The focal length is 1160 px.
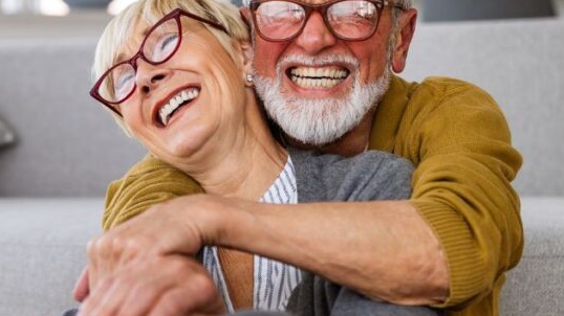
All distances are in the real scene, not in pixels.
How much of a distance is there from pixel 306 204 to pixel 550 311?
2.89 ft

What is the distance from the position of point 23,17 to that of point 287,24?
3.65 meters

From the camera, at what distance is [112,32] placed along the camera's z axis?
1.47 metres

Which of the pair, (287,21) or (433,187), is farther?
(287,21)

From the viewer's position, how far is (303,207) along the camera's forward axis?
3.95ft

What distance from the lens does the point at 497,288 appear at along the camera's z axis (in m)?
1.44

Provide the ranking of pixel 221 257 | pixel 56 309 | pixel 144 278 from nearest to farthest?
pixel 144 278 < pixel 221 257 < pixel 56 309

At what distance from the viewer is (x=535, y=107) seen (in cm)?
266

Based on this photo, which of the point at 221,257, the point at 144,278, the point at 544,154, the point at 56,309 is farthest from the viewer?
the point at 544,154

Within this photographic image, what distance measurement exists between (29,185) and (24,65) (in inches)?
12.5

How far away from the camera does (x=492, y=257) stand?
4.05 ft

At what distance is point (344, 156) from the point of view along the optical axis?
1.62 metres

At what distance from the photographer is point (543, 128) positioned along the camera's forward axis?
2.65 m

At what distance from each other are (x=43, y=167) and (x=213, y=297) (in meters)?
1.82

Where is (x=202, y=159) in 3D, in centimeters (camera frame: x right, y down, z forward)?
(-10, 0, 146)

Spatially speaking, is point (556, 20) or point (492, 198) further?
point (556, 20)

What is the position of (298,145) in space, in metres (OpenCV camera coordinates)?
(0.02, -0.02, 1.59)

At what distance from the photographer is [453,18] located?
143 inches

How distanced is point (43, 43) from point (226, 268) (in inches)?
68.6

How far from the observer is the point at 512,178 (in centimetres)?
145

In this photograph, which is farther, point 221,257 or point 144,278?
point 221,257

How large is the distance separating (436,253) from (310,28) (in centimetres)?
43

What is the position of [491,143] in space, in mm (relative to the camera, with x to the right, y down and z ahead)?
(253, -17, 1411)
